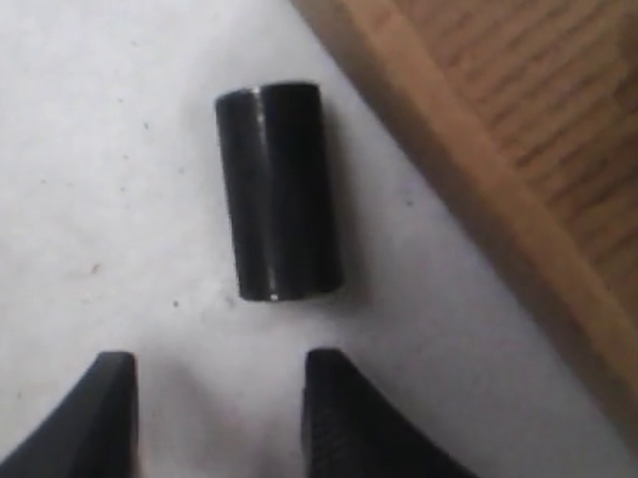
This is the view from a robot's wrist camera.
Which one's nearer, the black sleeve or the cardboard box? The cardboard box.
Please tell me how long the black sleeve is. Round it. 0.03 meters.
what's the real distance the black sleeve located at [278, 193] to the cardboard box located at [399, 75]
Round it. 0.03 meters.
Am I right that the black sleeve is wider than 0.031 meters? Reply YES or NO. NO.
